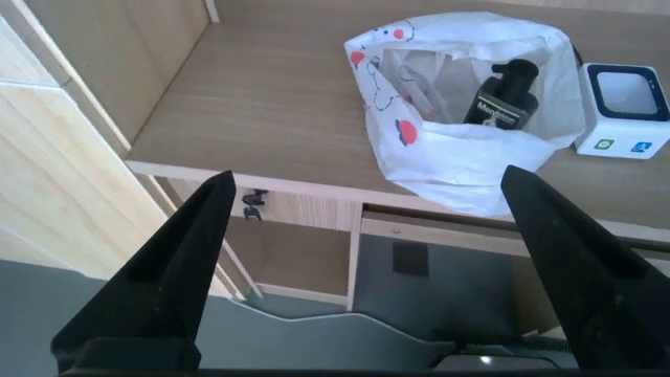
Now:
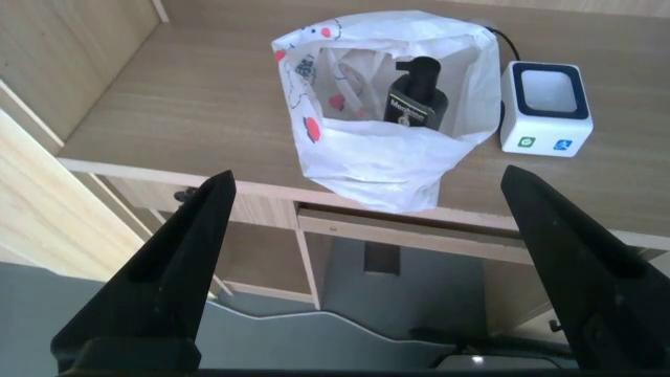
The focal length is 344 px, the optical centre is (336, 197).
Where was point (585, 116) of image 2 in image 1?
[666, 118]
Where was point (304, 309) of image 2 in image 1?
[335, 310]
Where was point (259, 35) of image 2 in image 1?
[317, 35]
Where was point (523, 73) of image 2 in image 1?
[599, 75]
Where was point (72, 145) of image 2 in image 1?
[139, 147]
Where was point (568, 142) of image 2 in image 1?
[648, 145]
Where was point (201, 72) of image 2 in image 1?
[260, 73]
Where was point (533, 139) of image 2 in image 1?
[611, 142]
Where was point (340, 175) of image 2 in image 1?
[429, 178]
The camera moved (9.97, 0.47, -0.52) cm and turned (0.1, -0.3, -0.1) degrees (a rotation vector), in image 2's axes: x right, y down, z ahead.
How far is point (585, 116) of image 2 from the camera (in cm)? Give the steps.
Match in image 1: (666, 118)
Lens distortion: small
With the camera's turn undone = (666, 118) rotated by (-0.1, 0.3, 0.1) degrees = (669, 119)
Parallax in x = 669 − 585 = 84 px
Pixels from centre = 669 − 336 = 333 px
Depth = (focal length × move right − pixels from centre × move ahead) / parallax = (344 × 9.97 − 333 × (-0.52)) / 84 = (3429.68 − (-173.16)) / 84 = 3602.84 / 84 = 42.9 cm
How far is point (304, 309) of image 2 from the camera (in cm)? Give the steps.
Match in image 1: (335, 310)
Lens distortion: small
With the camera's turn undone = (335, 310) rotated by (-0.1, 0.3, 0.1) degrees = (337, 311)
Parallax in x = 337 − 304 = 33 px
Pixels from centre = 337 − 336 = 1 px
Depth = (focal length × move right − pixels from centre × move ahead) / parallax = (344 × 9.97 − 1 × (-0.52)) / 33 = (3429.68 − (-0.52)) / 33 = 3430.2 / 33 = 103.9 cm
